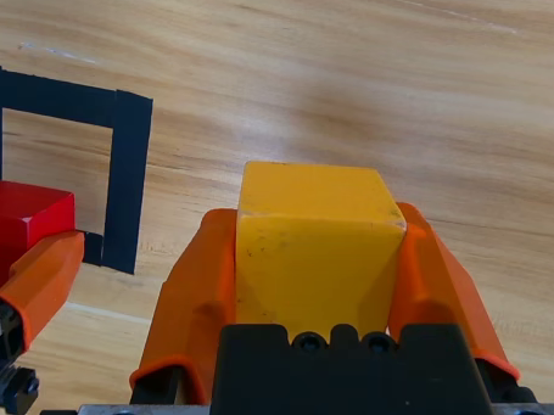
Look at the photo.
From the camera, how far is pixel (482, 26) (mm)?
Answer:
217
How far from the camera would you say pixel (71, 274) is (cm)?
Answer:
22.2
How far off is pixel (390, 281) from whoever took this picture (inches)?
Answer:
5.0
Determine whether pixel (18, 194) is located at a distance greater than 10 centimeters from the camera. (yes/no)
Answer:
Yes
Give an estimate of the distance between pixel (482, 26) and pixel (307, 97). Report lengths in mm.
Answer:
89
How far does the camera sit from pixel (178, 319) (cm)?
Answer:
9.5
